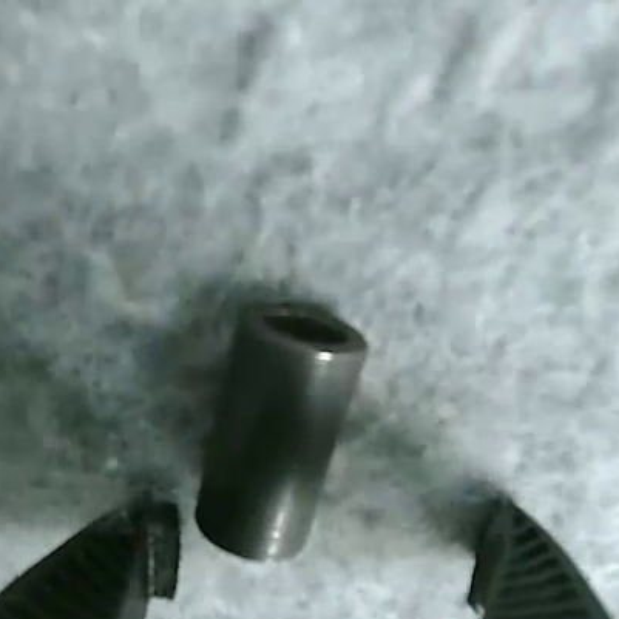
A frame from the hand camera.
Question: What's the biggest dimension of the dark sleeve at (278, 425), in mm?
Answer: That's around 43 millimeters.

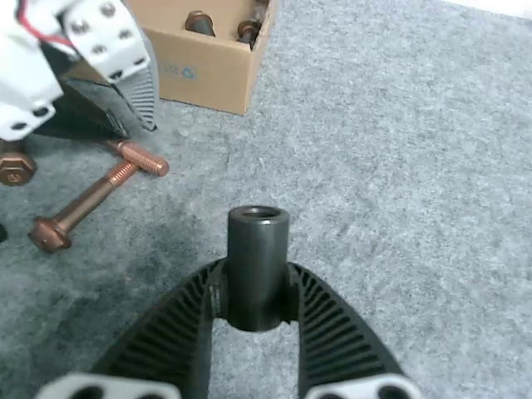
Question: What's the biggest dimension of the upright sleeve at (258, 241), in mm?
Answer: That's around 39 millimeters.

